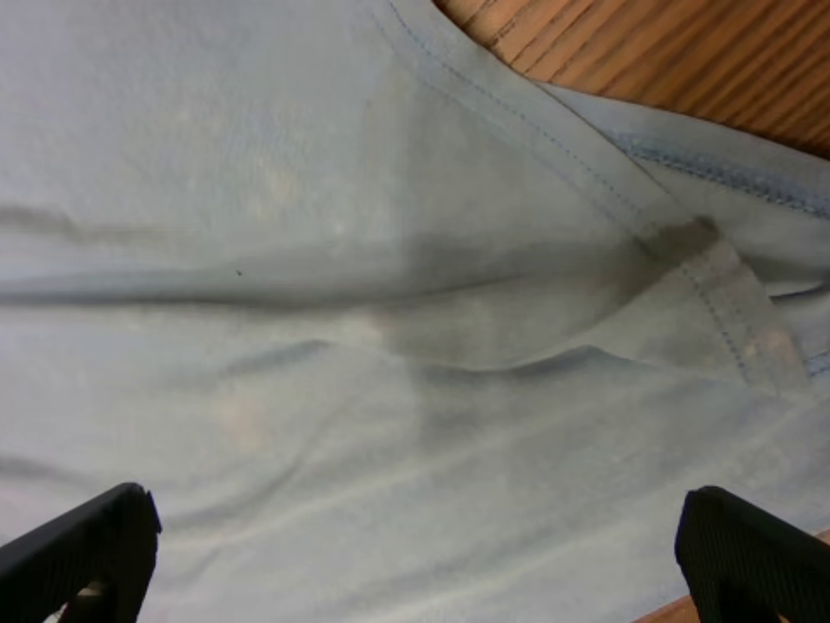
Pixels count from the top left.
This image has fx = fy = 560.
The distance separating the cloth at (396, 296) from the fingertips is 0.107 meters.
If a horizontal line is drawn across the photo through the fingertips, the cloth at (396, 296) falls above it.
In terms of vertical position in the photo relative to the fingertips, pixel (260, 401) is further up.
